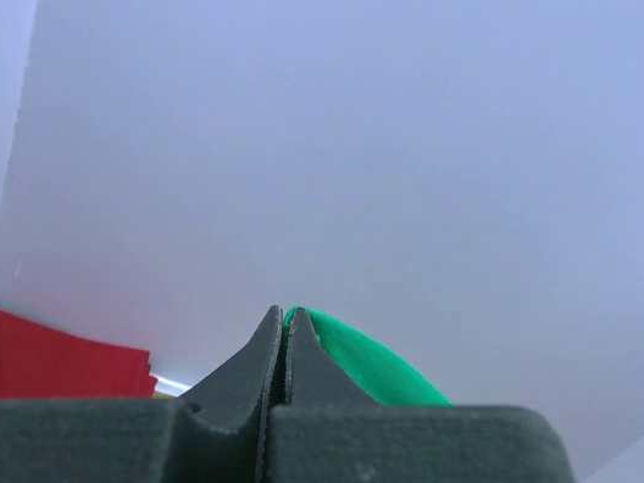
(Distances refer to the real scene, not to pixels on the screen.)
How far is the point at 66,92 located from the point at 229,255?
0.992 feet

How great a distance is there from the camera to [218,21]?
56.1 centimetres

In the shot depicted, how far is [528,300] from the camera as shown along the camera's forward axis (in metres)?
0.77

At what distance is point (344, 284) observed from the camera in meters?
0.74

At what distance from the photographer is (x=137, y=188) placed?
657 mm

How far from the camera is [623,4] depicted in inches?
22.12

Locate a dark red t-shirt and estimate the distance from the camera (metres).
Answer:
[38,364], 0.680 metres

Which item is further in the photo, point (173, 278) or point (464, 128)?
point (173, 278)

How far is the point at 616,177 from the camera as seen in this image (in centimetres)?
66.7

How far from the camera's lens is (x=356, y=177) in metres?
0.66

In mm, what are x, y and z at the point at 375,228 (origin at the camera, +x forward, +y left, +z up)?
(697, -77, 18)

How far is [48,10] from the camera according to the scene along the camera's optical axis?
1.796ft

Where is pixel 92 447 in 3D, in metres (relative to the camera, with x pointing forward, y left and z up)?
(0.030, 0.015, -0.014)

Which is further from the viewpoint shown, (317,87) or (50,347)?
(50,347)

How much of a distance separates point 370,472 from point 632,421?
1.11 m

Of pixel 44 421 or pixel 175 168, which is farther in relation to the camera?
pixel 175 168

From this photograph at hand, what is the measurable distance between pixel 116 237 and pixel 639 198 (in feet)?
2.47

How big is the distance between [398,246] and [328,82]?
0.846 ft
